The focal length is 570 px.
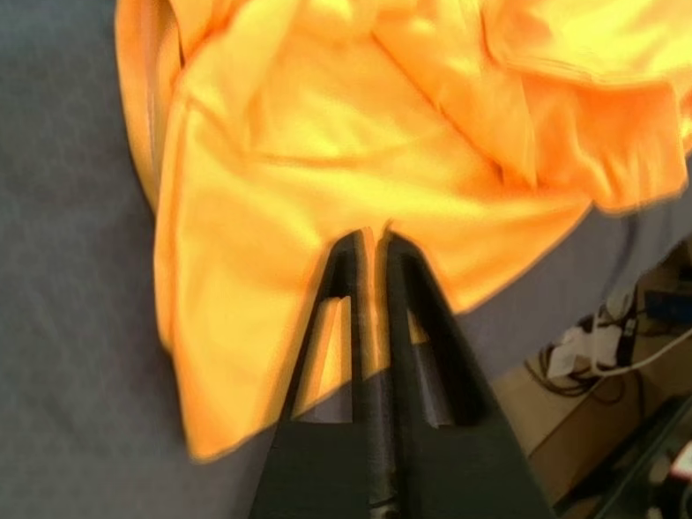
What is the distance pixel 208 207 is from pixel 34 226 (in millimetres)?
54

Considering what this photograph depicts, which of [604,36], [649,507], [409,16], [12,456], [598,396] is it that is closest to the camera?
[12,456]

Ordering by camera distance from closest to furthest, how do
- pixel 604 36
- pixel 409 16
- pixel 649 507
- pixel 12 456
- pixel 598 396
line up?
pixel 12 456, pixel 409 16, pixel 604 36, pixel 649 507, pixel 598 396

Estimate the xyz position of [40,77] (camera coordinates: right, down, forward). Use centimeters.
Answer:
(-9.5, -5.7, 17.4)

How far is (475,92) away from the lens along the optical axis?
0.786 ft

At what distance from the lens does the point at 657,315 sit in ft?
4.26

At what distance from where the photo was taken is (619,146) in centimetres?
27.6

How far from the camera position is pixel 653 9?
31.9 cm

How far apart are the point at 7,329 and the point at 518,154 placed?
0.21 meters

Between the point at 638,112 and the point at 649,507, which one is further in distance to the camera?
the point at 649,507

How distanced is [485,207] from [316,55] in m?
0.10

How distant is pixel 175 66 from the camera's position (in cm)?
18.0

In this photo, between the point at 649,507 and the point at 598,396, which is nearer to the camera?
the point at 649,507

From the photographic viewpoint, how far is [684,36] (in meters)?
0.34

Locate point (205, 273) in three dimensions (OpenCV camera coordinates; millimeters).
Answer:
(-46, 5, 186)

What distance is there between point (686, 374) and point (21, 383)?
1393 mm

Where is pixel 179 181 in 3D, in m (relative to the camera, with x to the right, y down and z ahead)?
(-0.051, -0.024, 0.174)

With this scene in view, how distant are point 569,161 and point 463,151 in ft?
0.17

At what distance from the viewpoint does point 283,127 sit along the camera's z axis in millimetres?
209

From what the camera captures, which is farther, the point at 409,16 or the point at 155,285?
the point at 409,16

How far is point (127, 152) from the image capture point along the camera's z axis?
191 mm

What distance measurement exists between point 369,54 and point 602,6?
5.81 inches

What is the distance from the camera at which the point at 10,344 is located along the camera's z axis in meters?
0.17
